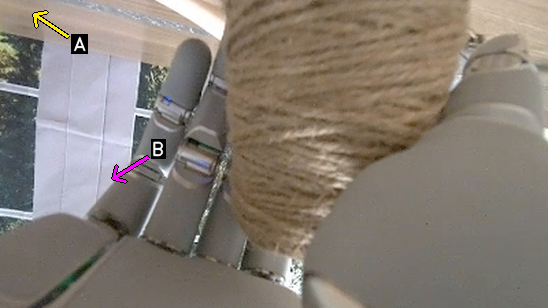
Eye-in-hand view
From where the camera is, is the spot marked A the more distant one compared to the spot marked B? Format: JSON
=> {"answer": false}
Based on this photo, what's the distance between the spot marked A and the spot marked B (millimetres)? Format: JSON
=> {"answer_mm": 267}
